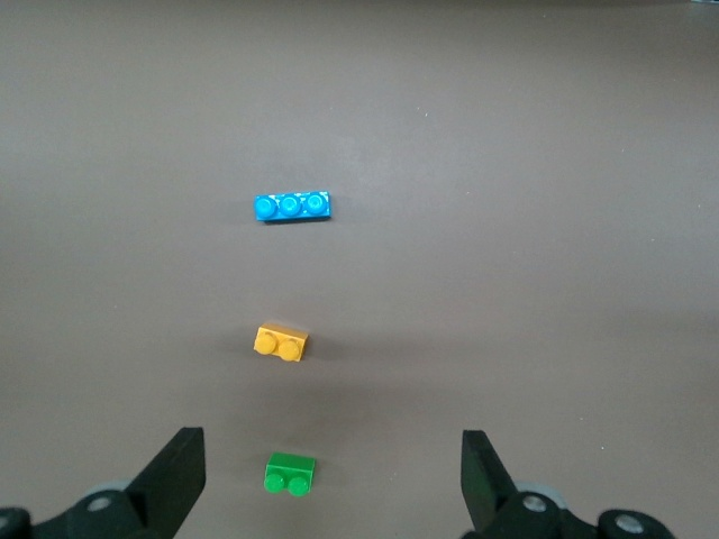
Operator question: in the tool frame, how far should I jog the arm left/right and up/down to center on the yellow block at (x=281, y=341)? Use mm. Go 96 millimeters left and 60 millimeters down.
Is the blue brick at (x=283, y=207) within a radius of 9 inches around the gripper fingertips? No.
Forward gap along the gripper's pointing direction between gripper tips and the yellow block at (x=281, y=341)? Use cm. Approx. 40 centimeters.
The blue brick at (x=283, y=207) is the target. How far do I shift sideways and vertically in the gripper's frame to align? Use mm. Move the gripper 89 millimeters left and 112 millimeters up.
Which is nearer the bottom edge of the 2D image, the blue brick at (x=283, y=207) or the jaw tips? The jaw tips are nearer the bottom of the 2D image than the blue brick at (x=283, y=207).
